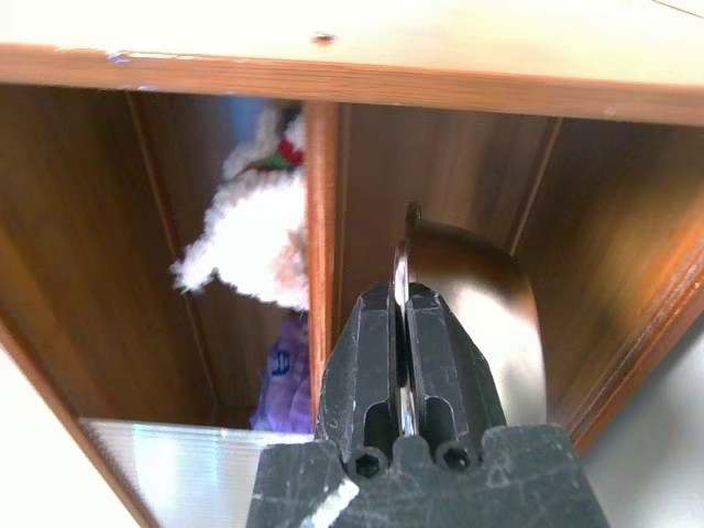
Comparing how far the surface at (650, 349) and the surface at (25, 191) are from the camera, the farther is the surface at (25, 191).
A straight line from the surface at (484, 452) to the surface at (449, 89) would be 11.2 cm long.
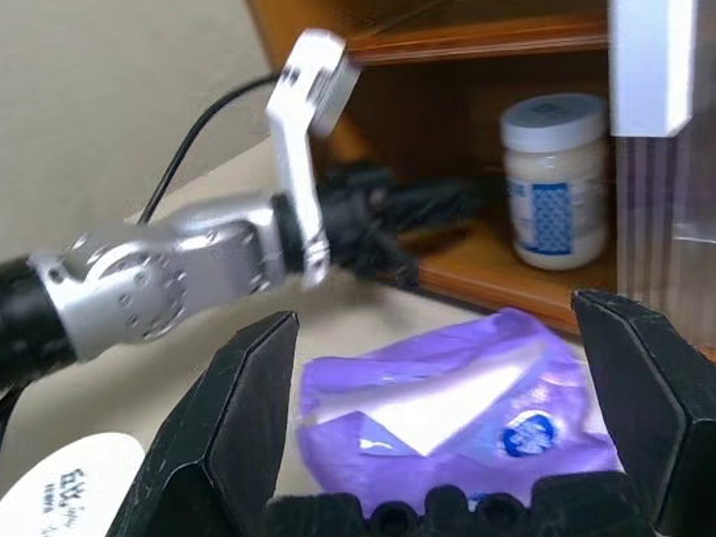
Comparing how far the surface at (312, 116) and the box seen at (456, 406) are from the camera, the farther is the surface at (312, 116).
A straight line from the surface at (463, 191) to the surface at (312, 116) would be 10.8 cm long.
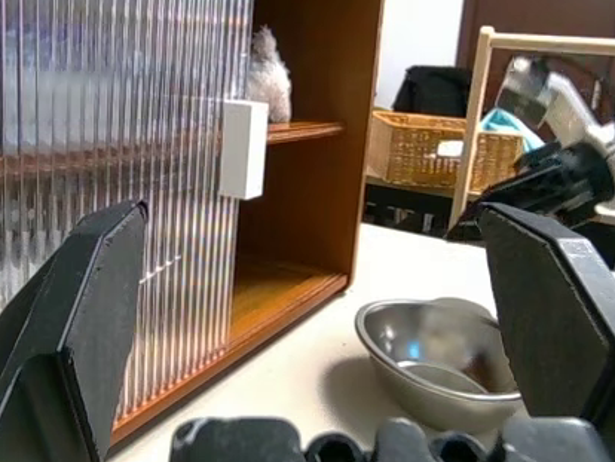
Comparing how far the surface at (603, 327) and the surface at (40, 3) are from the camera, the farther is the surface at (40, 3).
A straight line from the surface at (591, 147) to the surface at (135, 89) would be 37.1 cm long.
